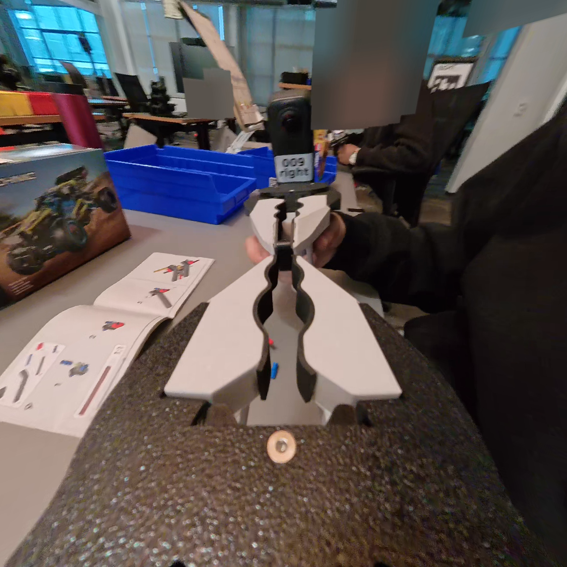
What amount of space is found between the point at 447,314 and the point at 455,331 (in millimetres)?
34

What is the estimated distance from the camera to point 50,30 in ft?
15.36

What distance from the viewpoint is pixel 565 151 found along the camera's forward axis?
0.19 meters

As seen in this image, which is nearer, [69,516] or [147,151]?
[69,516]

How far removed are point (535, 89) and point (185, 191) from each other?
4.14 m

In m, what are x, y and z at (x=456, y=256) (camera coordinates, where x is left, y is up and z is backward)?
(-0.221, 0.034, -0.305)

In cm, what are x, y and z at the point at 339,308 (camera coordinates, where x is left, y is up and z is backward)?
(-2.2, -1.0, -9.4)

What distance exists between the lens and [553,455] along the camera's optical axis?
0.474 feet

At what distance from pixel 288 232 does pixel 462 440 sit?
207mm

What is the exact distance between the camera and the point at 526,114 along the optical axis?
271.8 cm

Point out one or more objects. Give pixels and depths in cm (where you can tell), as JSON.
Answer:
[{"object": "grey table", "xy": [172, 242], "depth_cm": 43.1}, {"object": "blue pin", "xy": [274, 369]}, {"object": "open instruction booklet", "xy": [92, 337], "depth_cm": 23.4}, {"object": "red pin", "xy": [271, 342]}, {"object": "lego box", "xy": [55, 221], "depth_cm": 30.9}]

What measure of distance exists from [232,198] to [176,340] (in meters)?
0.47

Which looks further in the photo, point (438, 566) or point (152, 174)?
point (152, 174)

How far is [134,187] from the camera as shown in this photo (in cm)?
49.0

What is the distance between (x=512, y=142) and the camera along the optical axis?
2.90m

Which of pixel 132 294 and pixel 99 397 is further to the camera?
pixel 132 294

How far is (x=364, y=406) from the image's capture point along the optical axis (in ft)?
0.20

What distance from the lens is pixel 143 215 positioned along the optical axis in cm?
51.7
